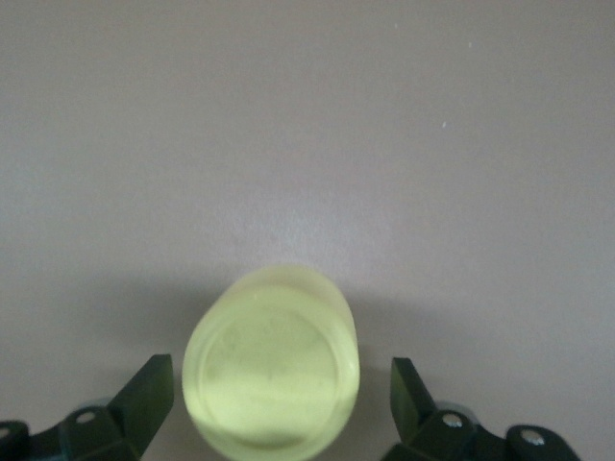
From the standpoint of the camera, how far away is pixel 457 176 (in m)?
0.209

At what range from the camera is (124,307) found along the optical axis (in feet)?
0.641

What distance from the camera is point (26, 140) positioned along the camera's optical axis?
0.205m

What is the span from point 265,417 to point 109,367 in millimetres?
121

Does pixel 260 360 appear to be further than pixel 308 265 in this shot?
No

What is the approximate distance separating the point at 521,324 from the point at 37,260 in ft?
0.862

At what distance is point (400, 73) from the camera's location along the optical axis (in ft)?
0.707

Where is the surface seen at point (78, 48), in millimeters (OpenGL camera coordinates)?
(-134, 106, -212)

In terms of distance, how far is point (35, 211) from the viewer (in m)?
0.200

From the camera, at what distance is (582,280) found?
20.4 cm

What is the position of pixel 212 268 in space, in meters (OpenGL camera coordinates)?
(-0.052, -0.020, -0.199)

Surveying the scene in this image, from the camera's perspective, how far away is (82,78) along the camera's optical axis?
0.690 ft

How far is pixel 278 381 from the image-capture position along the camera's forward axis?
0.375 feet

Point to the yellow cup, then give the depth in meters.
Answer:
(271, 359), 0.115 meters

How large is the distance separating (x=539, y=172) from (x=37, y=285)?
0.283 metres

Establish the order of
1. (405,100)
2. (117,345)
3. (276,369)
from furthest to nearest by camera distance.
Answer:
(405,100), (117,345), (276,369)

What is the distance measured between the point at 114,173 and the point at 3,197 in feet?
0.201

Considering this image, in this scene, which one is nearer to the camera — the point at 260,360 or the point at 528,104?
the point at 260,360
